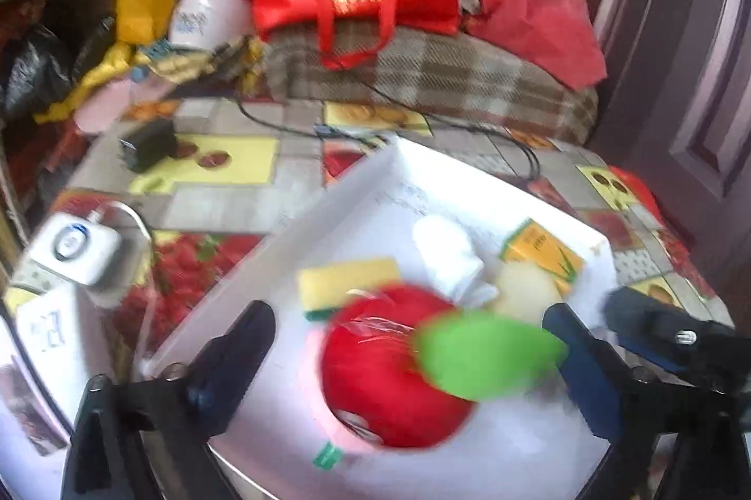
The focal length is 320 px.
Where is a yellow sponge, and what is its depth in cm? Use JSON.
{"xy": [350, 282], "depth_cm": 16.9}
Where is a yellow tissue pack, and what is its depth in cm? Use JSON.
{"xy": [544, 251], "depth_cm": 25.8}
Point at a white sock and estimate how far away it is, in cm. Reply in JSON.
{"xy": [450, 256], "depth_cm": 21.7}
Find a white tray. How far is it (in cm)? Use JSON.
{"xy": [465, 478], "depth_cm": 13.2}
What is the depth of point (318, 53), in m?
0.48
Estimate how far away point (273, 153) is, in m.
0.33
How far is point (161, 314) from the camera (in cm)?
16.1
